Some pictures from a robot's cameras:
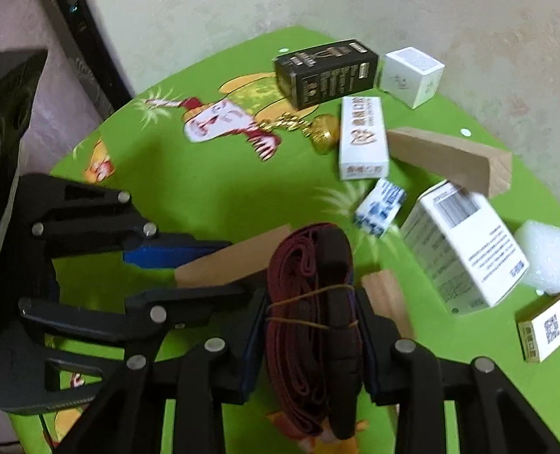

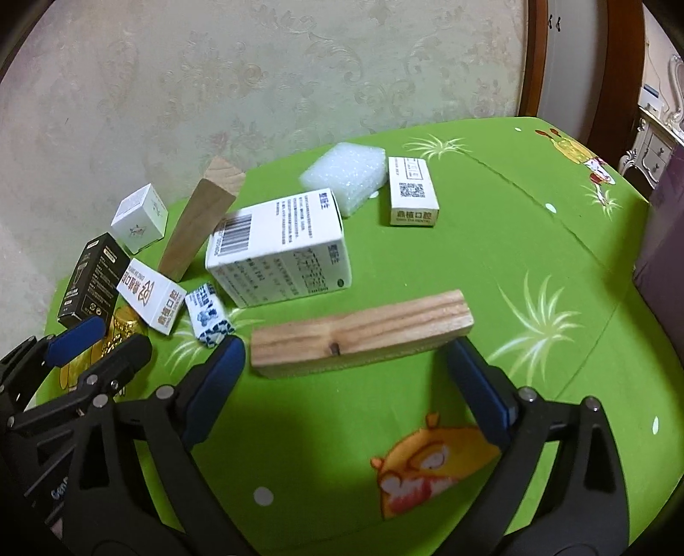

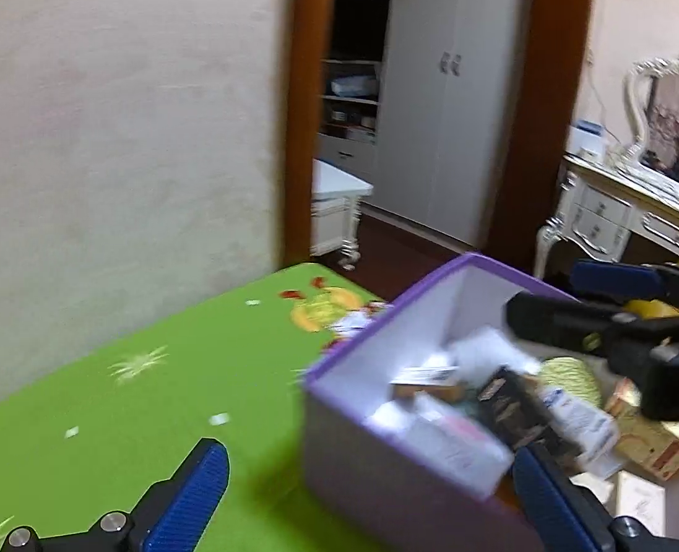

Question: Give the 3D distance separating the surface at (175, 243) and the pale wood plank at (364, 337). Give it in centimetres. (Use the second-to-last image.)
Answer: 11.7

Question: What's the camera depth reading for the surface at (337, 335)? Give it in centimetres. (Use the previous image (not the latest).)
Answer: 10.6

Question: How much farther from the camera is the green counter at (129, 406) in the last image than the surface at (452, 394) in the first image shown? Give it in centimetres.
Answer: 23.6

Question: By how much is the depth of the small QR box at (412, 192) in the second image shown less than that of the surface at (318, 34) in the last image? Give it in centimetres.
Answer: 23.7

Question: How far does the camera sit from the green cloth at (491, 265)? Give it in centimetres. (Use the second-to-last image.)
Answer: 14.1

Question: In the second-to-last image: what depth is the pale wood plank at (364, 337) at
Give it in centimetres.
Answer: 10.4

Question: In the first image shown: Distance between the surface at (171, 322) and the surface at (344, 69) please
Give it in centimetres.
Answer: 21.1

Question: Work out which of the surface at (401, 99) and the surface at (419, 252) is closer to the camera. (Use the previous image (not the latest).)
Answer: surface at (419, 252)

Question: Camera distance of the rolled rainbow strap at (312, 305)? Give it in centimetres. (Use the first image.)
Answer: 8.6

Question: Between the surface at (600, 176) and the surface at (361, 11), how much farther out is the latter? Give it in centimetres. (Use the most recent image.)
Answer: 92.6

